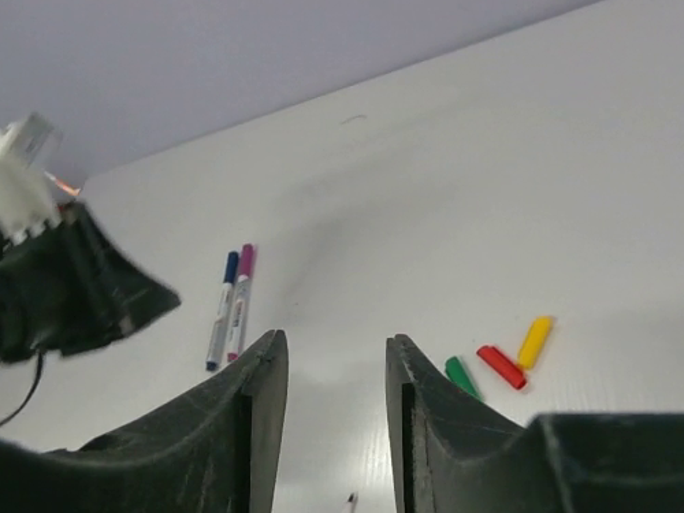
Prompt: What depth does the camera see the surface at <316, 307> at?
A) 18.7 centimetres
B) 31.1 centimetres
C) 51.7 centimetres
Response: C

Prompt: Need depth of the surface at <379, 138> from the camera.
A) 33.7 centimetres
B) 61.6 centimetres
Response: B

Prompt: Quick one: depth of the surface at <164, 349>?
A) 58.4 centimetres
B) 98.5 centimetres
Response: A

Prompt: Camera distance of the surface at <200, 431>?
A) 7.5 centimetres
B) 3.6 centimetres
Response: A

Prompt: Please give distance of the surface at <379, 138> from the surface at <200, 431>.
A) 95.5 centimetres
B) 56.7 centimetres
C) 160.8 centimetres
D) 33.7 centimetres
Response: B

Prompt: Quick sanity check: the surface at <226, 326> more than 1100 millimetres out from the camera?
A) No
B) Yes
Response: A

